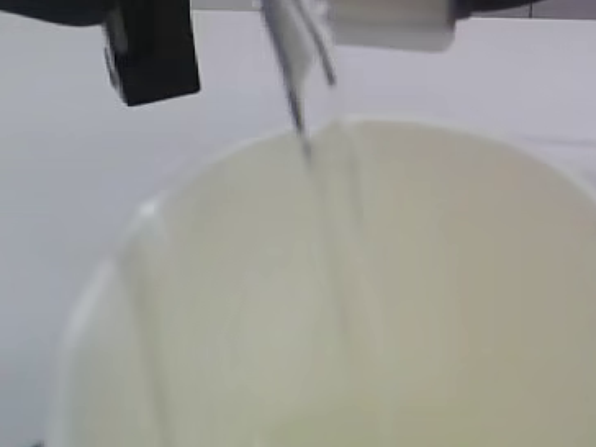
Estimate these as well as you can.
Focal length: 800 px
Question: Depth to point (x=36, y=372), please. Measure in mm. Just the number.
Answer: 274

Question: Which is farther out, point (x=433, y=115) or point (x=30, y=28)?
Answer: point (x=30, y=28)

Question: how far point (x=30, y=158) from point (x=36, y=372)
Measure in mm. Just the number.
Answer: 158

